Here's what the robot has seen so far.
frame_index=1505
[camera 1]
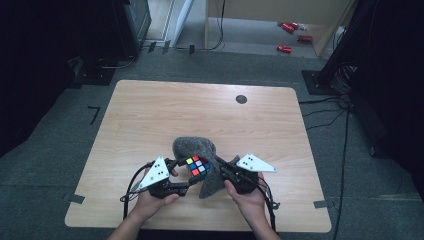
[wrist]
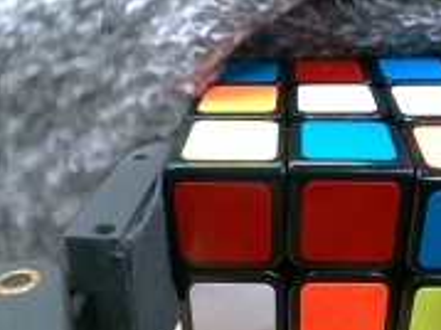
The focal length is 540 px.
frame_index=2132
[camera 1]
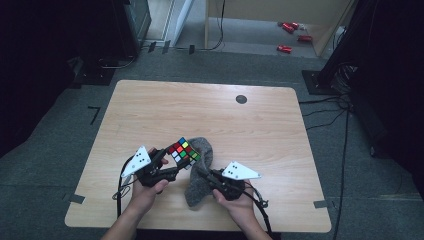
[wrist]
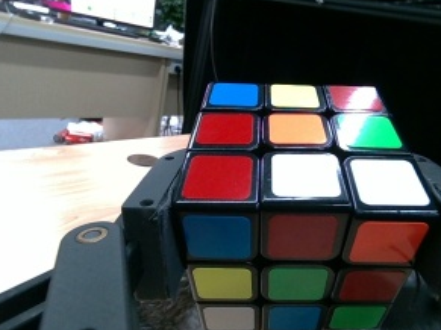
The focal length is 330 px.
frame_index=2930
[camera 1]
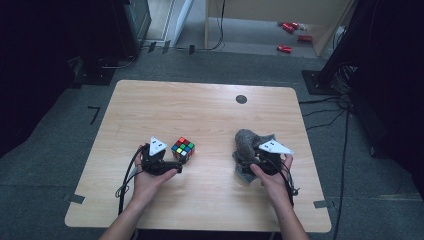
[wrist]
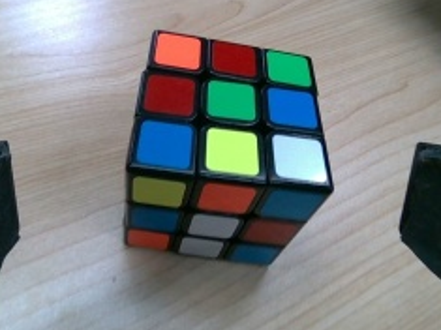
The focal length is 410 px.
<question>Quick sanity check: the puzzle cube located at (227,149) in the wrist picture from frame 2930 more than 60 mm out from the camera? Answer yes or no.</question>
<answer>yes</answer>
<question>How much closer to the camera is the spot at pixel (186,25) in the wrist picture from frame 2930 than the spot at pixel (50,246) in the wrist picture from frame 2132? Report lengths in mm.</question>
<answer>63 mm</answer>
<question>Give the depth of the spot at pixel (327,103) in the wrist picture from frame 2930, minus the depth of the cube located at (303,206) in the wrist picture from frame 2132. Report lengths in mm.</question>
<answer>142 mm</answer>
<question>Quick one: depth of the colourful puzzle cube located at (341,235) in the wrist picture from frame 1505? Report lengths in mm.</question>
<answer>approximately 82 mm</answer>
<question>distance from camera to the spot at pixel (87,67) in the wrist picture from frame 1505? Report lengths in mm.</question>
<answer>approximately 126 mm</answer>
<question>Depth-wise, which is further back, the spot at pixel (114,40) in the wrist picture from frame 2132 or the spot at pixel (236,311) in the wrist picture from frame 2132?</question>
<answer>the spot at pixel (114,40) in the wrist picture from frame 2132</answer>
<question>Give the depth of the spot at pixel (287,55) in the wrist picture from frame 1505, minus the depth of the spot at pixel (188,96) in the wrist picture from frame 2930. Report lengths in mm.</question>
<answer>22 mm</answer>
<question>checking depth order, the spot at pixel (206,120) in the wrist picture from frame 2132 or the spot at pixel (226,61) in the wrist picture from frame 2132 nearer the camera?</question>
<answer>the spot at pixel (206,120) in the wrist picture from frame 2132</answer>
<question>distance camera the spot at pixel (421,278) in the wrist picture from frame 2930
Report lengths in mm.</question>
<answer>approximately 170 mm</answer>
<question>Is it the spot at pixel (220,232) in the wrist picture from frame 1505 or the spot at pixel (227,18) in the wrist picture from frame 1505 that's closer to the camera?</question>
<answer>the spot at pixel (220,232) in the wrist picture from frame 1505</answer>
